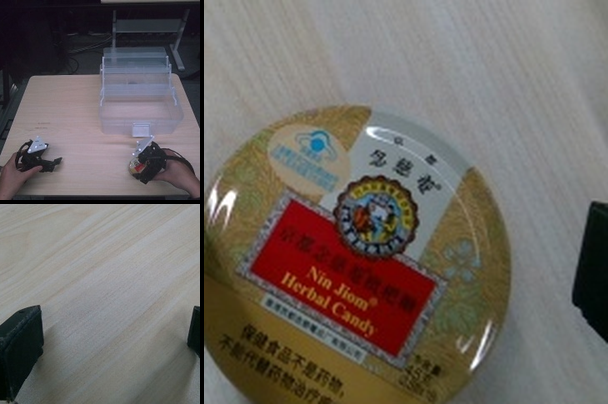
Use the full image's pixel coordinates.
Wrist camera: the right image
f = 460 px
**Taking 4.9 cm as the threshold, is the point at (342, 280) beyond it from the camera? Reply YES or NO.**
YES

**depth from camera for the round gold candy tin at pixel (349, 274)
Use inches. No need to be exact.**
4 in

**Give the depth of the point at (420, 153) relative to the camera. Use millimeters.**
105 mm

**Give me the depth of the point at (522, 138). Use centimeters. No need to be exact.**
13 cm

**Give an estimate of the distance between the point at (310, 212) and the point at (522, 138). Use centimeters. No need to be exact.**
7 cm

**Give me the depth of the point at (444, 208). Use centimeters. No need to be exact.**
10 cm

